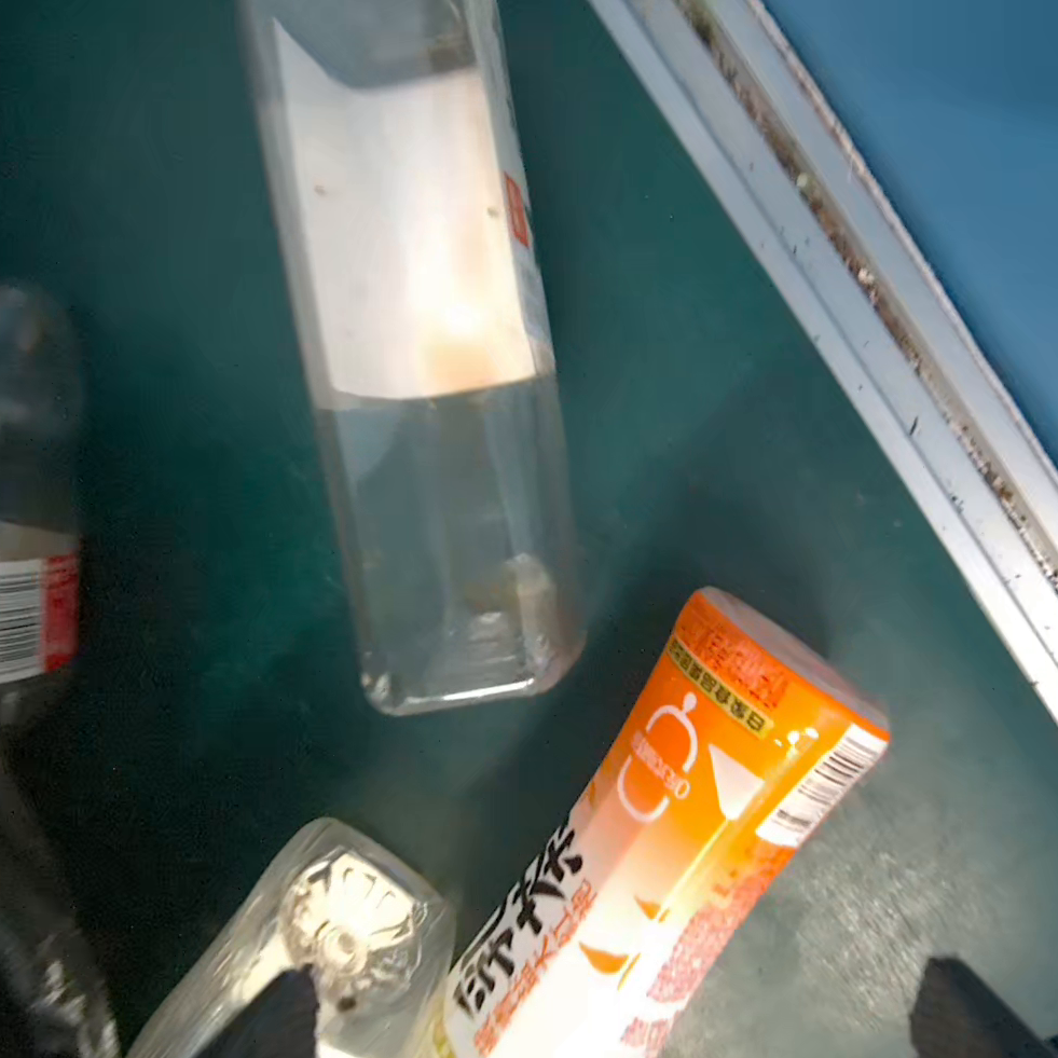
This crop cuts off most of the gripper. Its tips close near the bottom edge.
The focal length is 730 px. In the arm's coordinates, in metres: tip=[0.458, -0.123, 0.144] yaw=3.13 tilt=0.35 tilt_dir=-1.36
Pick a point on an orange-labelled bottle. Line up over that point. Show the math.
Orange-labelled bottle: pixel (672, 894)
Where the gripper would land: (610, 773)
Error right in the picture ≈ 0.014 m
Error up in the picture ≈ -0.024 m
Picture right, in the arm's axes = (cos(yaw), sin(yaw)) = (cos(3.13), sin(3.13)) = (-1.000, 0.012)
Picture up, in the arm's axes = (-sin(yaw), cos(yaw)) = (-0.012, -1.000)
Move = error right · picture right + error up · picture up = 0.014 · (-1.000, 0.012) + (-0.024) · (-0.012, -1.000) = (-0.014, 0.024) m
Goal = tip + move = (0.458, -0.123) + (-0.014, 0.024) = (0.444, -0.099) m
Length of the move = √((-0.014)² + 0.024²) = 0.028 m
Already lined up (within 0.02 m)? 0.028 ≥ 0.02, so no
